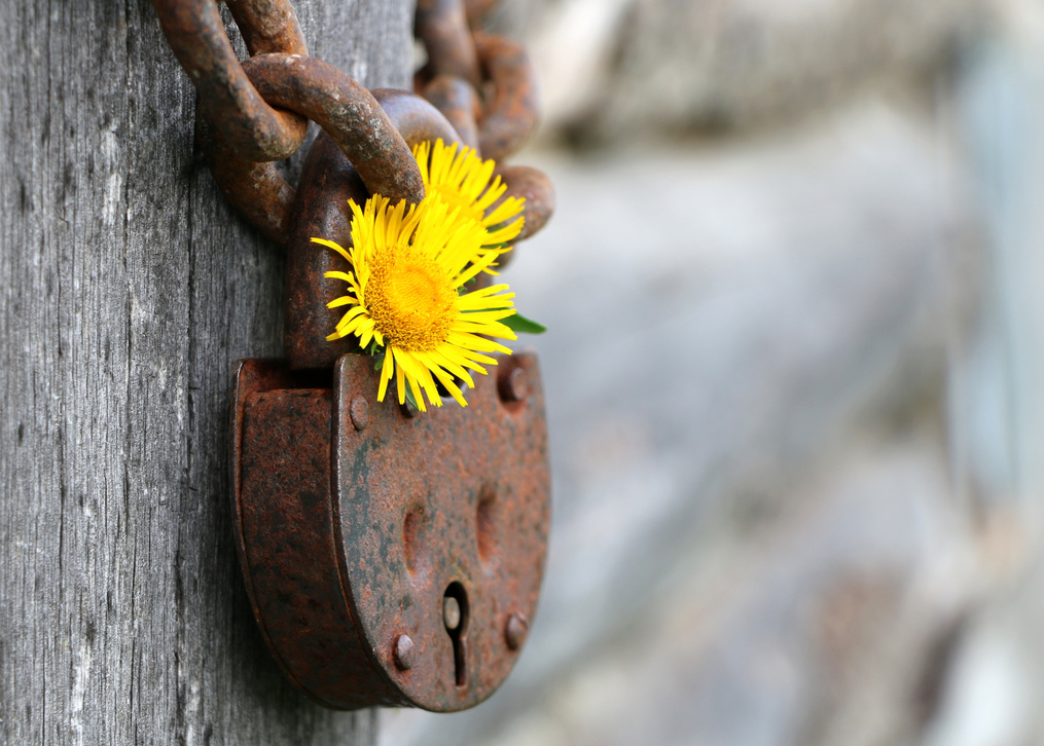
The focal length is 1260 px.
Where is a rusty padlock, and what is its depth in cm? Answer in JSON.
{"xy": [384, 494], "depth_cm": 24.7}
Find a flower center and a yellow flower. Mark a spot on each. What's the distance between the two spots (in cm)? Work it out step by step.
Flower center: pixel (410, 298), depth ~ 24.1 cm
Yellow flower: pixel (421, 295), depth ~ 24.2 cm
Gap across the image ~ 0.2 cm
Depth gap = 24.2 - 24.1 = 0.1 cm
Distance = sqrt(gap across the image**2 + depth gap**2) = sqrt(0.2**2 + 0.1**2) = 0.2 cm
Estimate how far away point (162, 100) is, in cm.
22.8
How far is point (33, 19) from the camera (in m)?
0.211
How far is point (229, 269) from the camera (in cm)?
24.6
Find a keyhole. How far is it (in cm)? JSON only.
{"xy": [457, 628], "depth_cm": 27.0}
